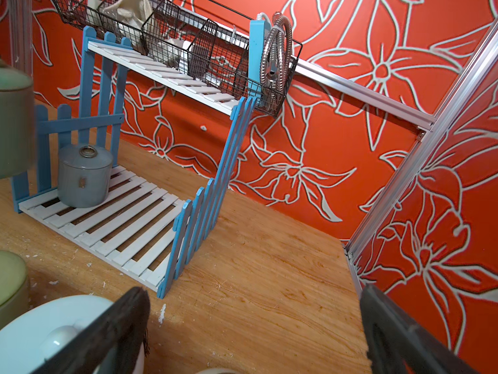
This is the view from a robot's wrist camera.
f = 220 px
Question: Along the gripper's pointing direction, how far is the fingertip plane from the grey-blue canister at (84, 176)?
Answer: I'd say 27.2cm.

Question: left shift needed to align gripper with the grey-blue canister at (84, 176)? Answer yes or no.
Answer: Yes

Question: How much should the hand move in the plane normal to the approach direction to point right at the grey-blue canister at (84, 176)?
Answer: It's 29.3cm left and 8.7cm down.

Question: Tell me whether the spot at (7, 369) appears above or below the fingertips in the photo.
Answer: The spot at (7, 369) appears below the fingertips in the photo.

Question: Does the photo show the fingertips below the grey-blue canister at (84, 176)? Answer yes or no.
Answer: Yes.

